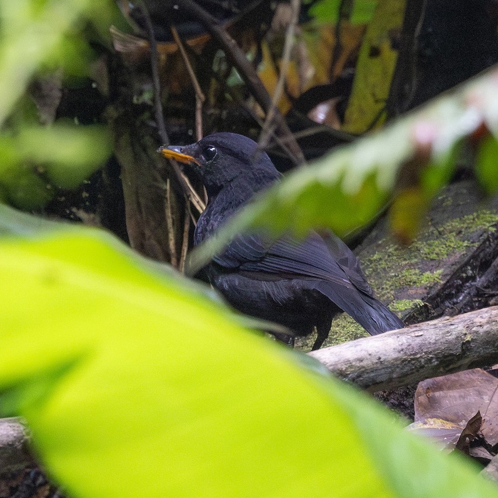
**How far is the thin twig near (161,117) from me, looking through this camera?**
70.4 cm.

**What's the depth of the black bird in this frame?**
65.5 cm.

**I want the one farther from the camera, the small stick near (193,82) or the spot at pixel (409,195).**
The small stick near (193,82).

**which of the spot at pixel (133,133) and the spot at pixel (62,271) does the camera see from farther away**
The spot at pixel (133,133).

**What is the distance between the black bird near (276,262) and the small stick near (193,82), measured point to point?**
15.1 cm.

